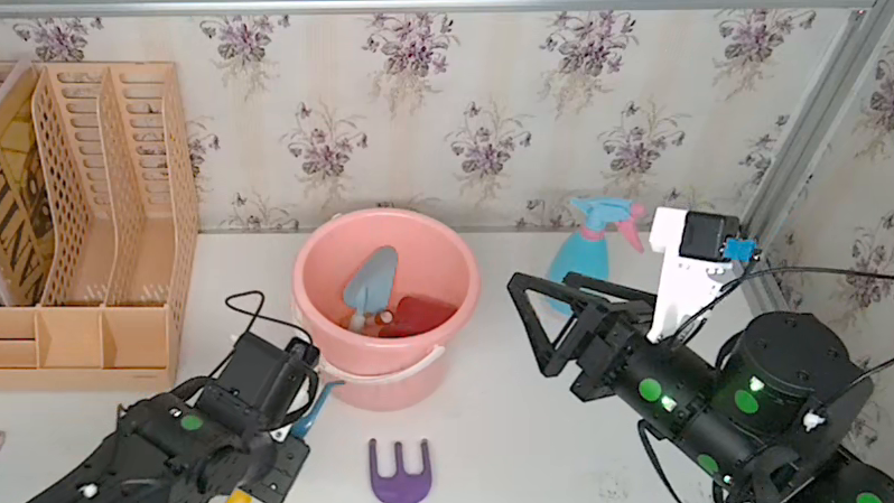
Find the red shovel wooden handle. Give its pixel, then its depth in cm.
(412, 315), 99.6 cm
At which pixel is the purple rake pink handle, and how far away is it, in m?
(404, 487), 0.954 m
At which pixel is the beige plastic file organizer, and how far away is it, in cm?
(117, 168), 108.0 cm
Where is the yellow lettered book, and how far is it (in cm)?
(6, 184), 97.2 cm
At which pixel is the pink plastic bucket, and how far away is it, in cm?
(383, 296), 104.5 cm
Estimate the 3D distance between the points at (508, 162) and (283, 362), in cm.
66.6
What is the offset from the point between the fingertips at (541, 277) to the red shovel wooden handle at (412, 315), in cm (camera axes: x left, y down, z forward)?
6.7, 3.2, 36.4
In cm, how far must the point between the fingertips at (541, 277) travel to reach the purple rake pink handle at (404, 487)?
40.5
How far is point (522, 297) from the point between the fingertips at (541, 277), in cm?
4.7
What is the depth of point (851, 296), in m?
1.085
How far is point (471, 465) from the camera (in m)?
0.981
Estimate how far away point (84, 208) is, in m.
1.199
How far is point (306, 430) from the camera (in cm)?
83.0
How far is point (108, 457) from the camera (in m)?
0.534
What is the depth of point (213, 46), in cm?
105.3
